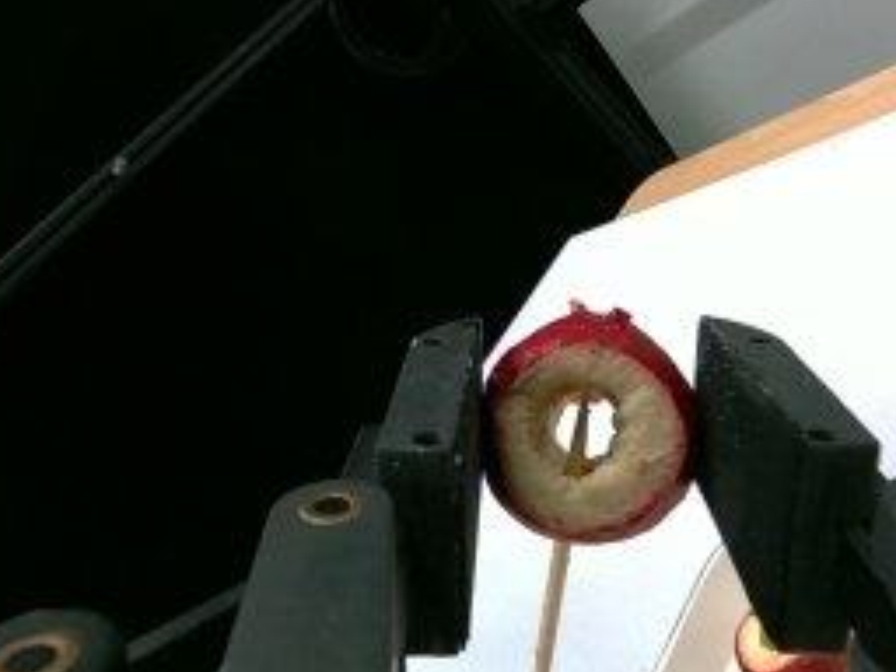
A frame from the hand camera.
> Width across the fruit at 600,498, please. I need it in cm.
The width across the fruit at 600,498 works out to 2.3 centimeters.
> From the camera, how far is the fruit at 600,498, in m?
The fruit at 600,498 has a depth from the camera of 0.085 meters.
